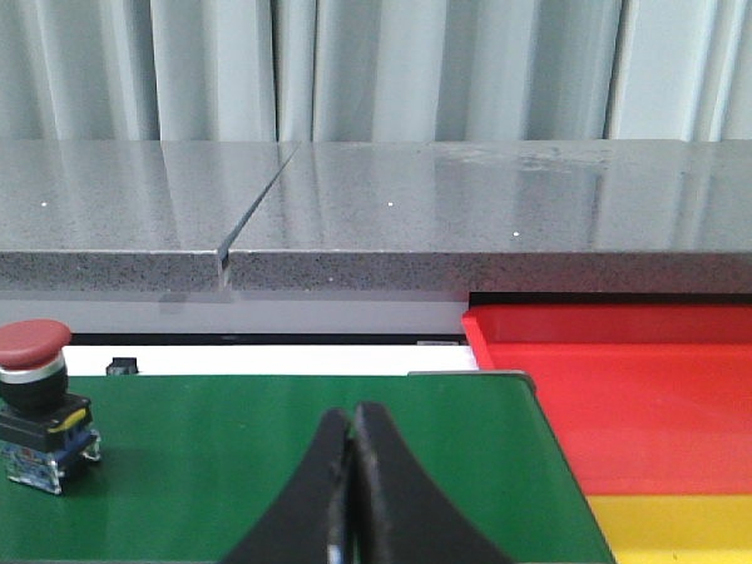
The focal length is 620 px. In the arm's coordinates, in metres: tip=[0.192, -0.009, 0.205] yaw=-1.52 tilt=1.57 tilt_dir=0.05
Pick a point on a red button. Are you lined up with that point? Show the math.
Red button: at (20, 345)
Spot straight below the gripper: below the image
Gap right in the image ≈ -0.148 m
Gap up in the image ≈ 0.145 m
Image right, in the arm's axes = (cos(yaw), sin(yaw)) = (cos(-1.52), sin(-1.52)) = (0.051, -0.999)
Image up, in the arm's axes = (-sin(yaw), cos(yaw)) = (0.999, 0.051)
Move = gap right × image right + gap up × image up = -0.148 × (0.051, -0.999) + 0.145 × (0.999, 0.051) = (0.137, 0.155) m
Target = tip + move = (0.192, -0.009) + (0.137, 0.155) = (0.329, 0.146) m
Distance to move = √(0.137² + 0.155²) = 0.207 m
Lined up (within 0.02 m)? 0.207 ≥ 0.02, so no
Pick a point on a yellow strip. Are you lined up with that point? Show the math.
Yellow strip: at (683, 545)
Spot straight below the gripper: below the image
Gap right in the image ≈ 0.173 m
Gap up in the image ≈ 0.171 m
Image right, in the arm's axes = (cos(yaw), sin(yaw)) = (cos(-1.52), sin(-1.52)) = (0.051, -0.999)
Image up, in the arm's axes = (-sin(yaw), cos(yaw)) = (0.999, 0.051)
Move = gap right × image right + gap up × image up = 0.173 × (0.051, -0.999) + 0.171 × (0.999, 0.051) = (0.180, -0.164) m
Target = tip + move = (0.192, -0.009) + (0.180, -0.164) = (0.372, -0.173) m
Distance to move = √(0.180² + (-0.164)²) = 0.244 m
Lined up (within 0.02 m)? 0.244 ≥ 0.02, so no
